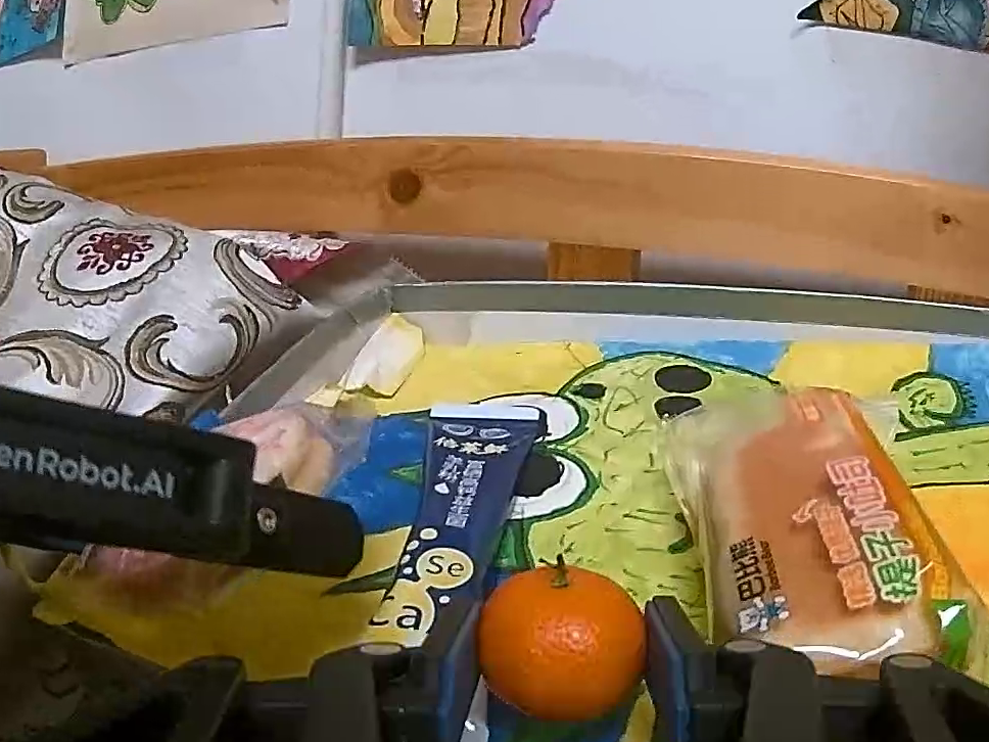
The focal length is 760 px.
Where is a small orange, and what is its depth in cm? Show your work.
Position in the image: (561, 636)
Opposite edges: (561, 562), (561, 722)
Size in pixels = 722 - 562 = 160 px
True size ≈ 2.9 cm
Depth = focal length * true size / size in pixels = 760 * 2.9 / 160 = 13.8 cm
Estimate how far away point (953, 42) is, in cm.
35.0
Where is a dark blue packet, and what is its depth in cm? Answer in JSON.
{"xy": [472, 501], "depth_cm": 24.9}
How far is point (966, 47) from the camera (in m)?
0.349
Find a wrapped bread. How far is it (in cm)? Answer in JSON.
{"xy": [830, 531], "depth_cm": 15.3}
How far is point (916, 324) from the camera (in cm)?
31.5
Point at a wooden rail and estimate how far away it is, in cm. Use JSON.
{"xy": [656, 204], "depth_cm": 36.3}
